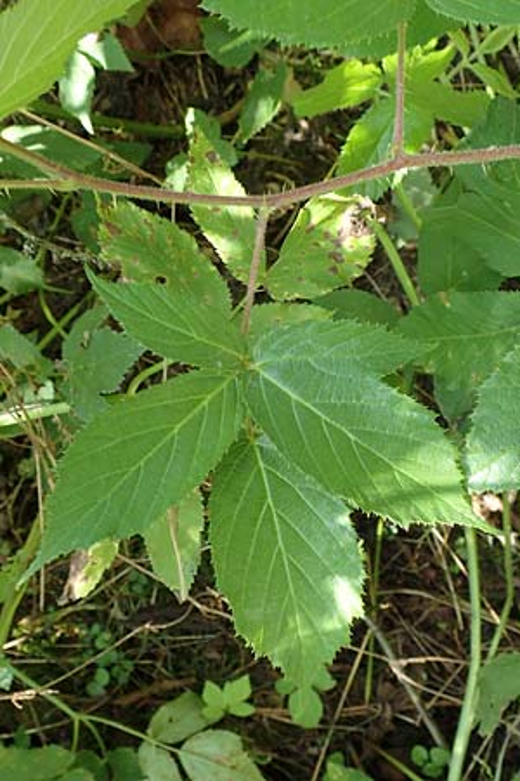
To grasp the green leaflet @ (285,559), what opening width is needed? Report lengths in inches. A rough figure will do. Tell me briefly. Maybe 2 inches.
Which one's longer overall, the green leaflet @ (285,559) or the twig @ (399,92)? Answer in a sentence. The green leaflet is the bigger object.
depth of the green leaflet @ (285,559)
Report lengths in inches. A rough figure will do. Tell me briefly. Close to 21 inches.
